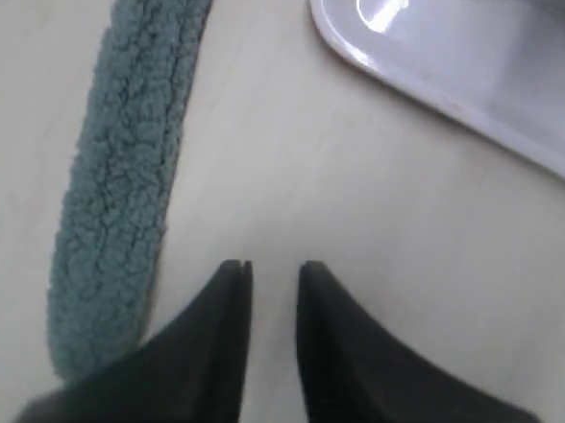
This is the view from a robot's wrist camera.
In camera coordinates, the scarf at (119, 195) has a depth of 17.8 centimeters.
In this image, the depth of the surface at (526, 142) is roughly 18.5 centimeters.
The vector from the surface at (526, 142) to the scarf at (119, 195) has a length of 15.7 centimeters.
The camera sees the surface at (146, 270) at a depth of 17.7 centimeters.
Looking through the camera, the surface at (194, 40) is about 18.6 centimeters away.
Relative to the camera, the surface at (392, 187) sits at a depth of 19.0 centimeters.
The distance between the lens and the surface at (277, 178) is 19.1 centimeters.
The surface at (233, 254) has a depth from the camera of 19.0 centimeters.
